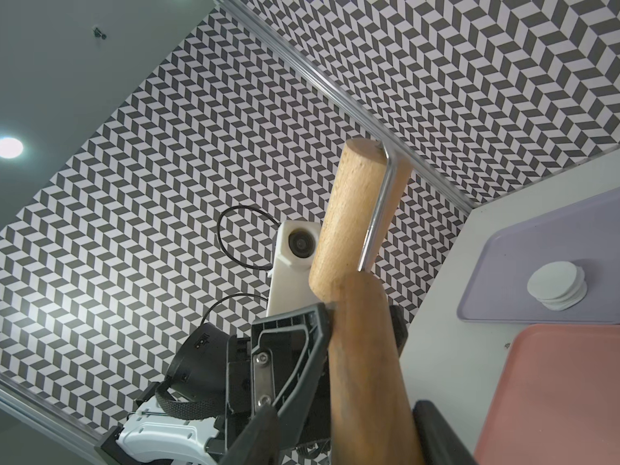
- A robot ignoring depth compares the image sizes of the rolling pin handle at 365,371 and the dumpling wrappers at 556,287. Would it overestimate or underestimate the true size of the rolling pin handle at 365,371 relative to the dumpling wrappers at 556,287? Answer in JSON.
- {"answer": "overestimate"}
- Would a left-to-right scan of this photo reach the rolling pin handle at 365,371 before the dumpling wrappers at 556,287? Answer in JSON.
- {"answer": "yes"}
- The dumpling wrappers at 556,287 would vanish from the frame earliest under a pan in which direction, left or right? Answer in JSON.
- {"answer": "left"}
